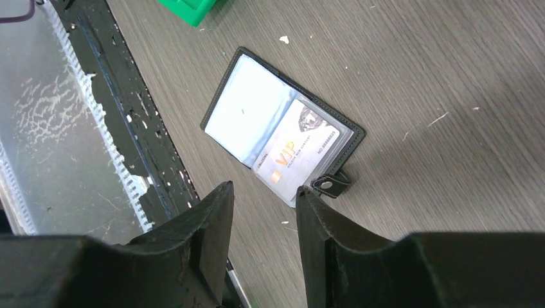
the card holder seen at (275,126) width: 0.10 m
